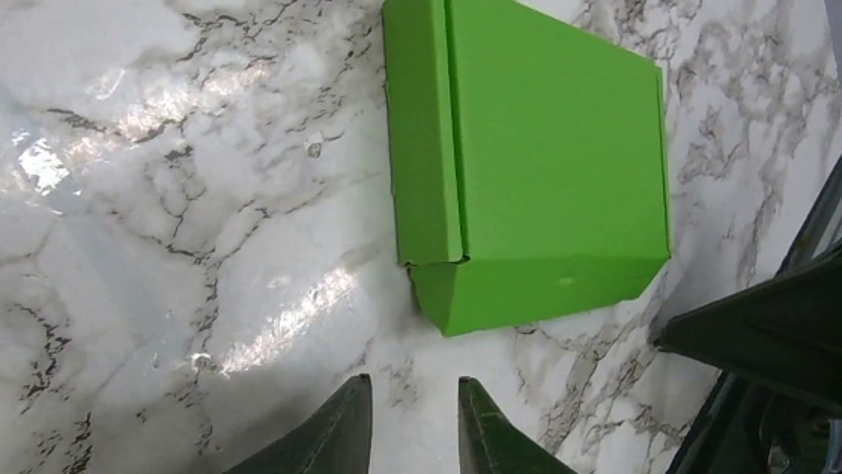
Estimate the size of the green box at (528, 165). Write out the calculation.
Actual size: about 10.0 cm
Edge pixels: (520, 4), (537, 320)
Apparent size = sqrt((537 - 520)^2 + (320 - 4)^2) = 316 px
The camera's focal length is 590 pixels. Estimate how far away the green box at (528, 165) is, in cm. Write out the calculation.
Distance from the camera = focal length * actual size / apparent size = 590 * 10.0 / 316 = 18.7 cm
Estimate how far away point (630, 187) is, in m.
0.223
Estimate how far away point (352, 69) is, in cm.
17.1
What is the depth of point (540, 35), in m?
0.188
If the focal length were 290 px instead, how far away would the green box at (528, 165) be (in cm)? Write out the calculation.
Distance from the camera = focal length * actual size / apparent size = 290 * 10.0 / 316 = 9.2 cm
